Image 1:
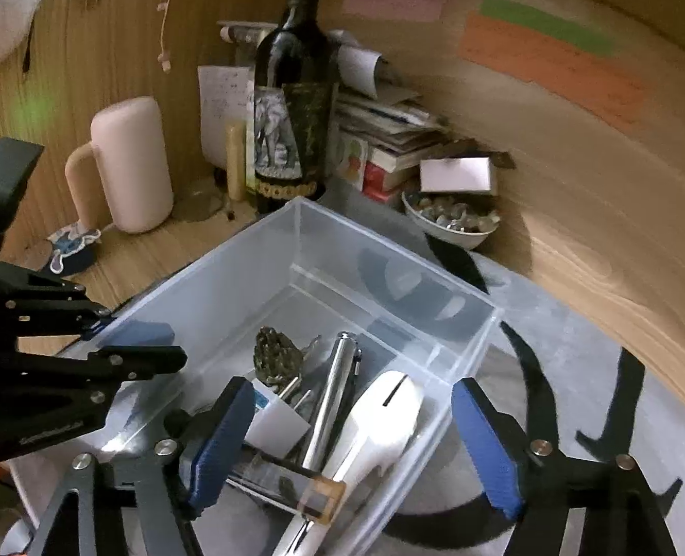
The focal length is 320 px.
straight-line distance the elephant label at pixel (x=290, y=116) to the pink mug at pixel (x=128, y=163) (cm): 18.0
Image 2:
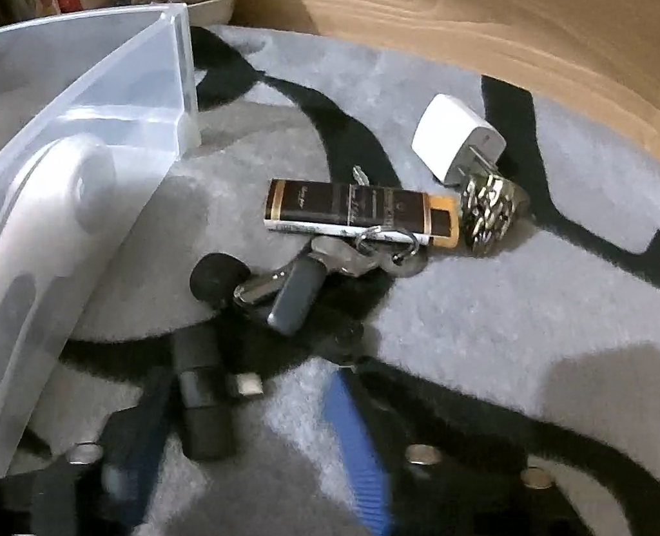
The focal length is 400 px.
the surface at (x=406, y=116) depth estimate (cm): 22.4
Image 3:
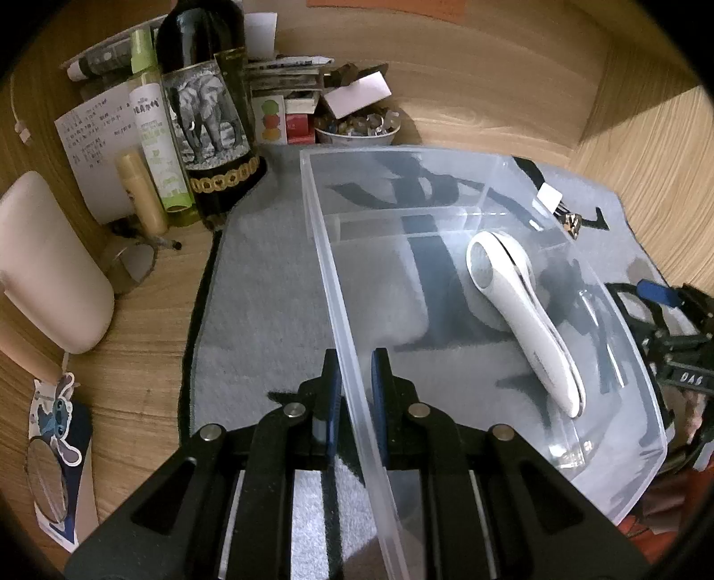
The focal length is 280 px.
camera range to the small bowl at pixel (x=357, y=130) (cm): 27.0
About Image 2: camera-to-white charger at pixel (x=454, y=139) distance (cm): 17.4
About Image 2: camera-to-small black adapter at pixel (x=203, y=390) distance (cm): 11.3
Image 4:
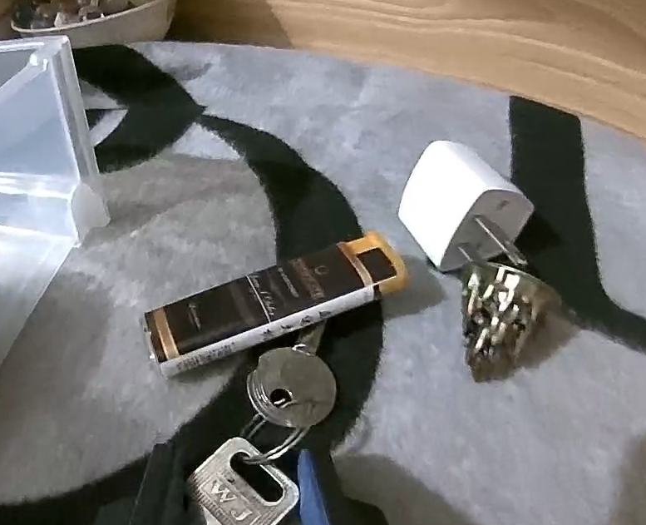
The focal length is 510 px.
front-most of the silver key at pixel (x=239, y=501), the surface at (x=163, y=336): silver key at pixel (x=239, y=501)
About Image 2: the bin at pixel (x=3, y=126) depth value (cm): 18.0
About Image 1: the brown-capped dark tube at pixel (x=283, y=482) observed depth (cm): 12.4
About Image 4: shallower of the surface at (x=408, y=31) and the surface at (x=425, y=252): surface at (x=425, y=252)
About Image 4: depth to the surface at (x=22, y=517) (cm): 10.6
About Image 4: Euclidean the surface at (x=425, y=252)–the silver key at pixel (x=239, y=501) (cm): 10.9
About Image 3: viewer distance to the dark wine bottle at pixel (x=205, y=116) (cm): 14.5
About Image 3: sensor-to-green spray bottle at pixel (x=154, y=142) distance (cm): 16.8
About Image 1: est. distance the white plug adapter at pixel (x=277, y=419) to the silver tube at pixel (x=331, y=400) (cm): 4.1
